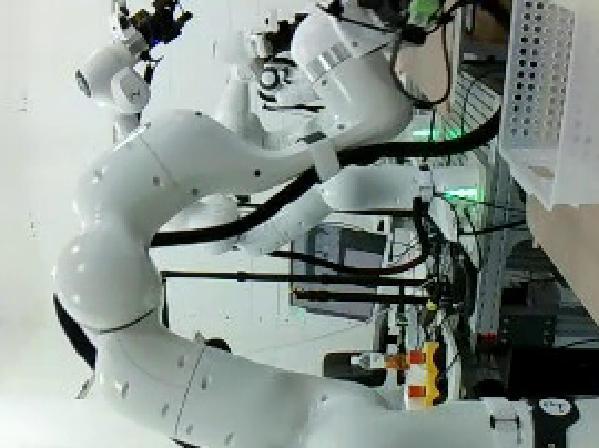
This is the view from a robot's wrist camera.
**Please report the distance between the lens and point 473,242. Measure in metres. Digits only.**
1.91

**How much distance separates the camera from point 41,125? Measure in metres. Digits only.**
4.50

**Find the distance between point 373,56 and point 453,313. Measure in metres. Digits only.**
1.31

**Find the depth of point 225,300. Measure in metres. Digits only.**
4.34

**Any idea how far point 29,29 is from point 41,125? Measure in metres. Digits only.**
0.56

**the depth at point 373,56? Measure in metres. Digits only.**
0.89

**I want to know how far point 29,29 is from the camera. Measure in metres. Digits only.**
4.35

